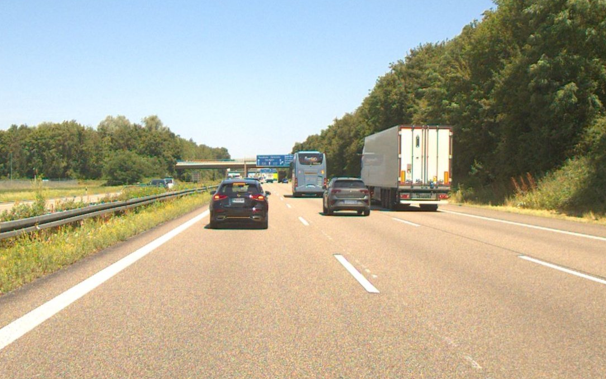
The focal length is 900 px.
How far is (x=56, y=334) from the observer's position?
893 centimetres

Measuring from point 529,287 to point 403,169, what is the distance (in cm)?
2889

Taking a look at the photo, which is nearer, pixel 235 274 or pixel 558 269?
pixel 235 274

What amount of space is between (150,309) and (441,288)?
14.9 feet

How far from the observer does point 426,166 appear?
42596 millimetres

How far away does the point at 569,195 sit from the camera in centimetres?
4304

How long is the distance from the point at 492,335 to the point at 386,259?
338 inches

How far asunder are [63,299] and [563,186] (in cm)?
3654

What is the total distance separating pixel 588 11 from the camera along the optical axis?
49769mm

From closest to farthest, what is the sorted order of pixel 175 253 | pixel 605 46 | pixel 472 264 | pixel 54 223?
pixel 472 264 < pixel 175 253 < pixel 54 223 < pixel 605 46

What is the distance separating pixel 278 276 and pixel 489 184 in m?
53.7

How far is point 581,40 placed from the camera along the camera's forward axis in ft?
169

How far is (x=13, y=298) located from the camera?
448 inches

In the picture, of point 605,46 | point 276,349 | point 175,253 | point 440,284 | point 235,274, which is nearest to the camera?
point 276,349

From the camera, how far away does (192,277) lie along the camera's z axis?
1408 cm

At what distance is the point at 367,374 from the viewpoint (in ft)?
23.9

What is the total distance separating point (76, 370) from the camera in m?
7.32

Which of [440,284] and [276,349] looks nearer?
[276,349]

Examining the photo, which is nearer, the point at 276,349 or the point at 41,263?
the point at 276,349

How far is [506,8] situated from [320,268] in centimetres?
5680

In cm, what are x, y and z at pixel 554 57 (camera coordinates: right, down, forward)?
(1468, -731, 5304)

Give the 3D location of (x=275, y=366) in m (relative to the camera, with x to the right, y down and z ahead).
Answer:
(-0.23, 1.40, 7.48)

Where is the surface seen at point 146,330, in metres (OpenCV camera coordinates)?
(-1.60, 1.37, 9.18)
